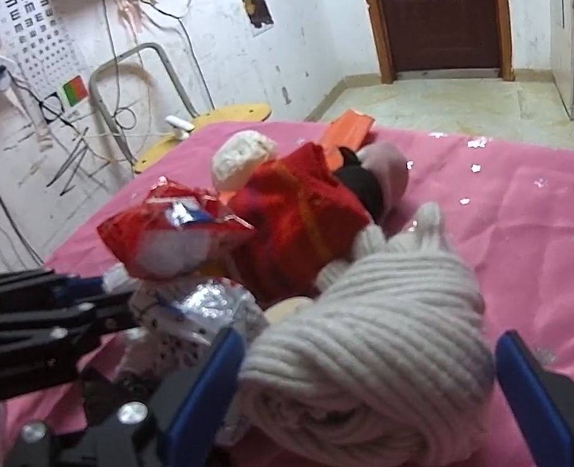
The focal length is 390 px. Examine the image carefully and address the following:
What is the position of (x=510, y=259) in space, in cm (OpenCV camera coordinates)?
(11.0, 1.3, 16.8)

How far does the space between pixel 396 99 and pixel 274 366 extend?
2393mm

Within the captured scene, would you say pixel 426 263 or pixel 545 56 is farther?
pixel 545 56

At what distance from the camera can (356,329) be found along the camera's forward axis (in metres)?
0.09

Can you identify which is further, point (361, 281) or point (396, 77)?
point (396, 77)

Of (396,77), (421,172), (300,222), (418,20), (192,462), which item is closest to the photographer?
(192,462)

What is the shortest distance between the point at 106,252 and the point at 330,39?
2505 mm

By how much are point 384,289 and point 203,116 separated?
1.20 metres

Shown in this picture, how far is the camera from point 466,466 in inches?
4.21

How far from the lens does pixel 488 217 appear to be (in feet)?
0.64

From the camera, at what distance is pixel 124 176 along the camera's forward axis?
1176mm

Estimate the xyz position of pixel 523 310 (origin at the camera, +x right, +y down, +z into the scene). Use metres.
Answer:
(0.103, 0.035, 0.145)

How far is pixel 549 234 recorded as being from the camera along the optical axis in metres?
0.17

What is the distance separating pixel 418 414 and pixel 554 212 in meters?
0.16

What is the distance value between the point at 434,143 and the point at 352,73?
8.382ft

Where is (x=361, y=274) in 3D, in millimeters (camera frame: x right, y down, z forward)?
(23, 13, 119)

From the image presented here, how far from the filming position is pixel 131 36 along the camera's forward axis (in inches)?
43.83

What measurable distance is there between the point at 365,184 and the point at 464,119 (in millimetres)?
1891

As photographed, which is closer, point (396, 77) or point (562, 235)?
point (562, 235)

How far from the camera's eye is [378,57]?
7.810 feet

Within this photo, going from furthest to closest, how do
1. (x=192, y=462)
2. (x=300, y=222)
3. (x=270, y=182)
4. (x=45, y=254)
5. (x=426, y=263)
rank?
1. (x=45, y=254)
2. (x=270, y=182)
3. (x=300, y=222)
4. (x=426, y=263)
5. (x=192, y=462)

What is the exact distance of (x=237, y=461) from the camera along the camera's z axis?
14.0 cm

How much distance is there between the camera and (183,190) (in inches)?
6.92
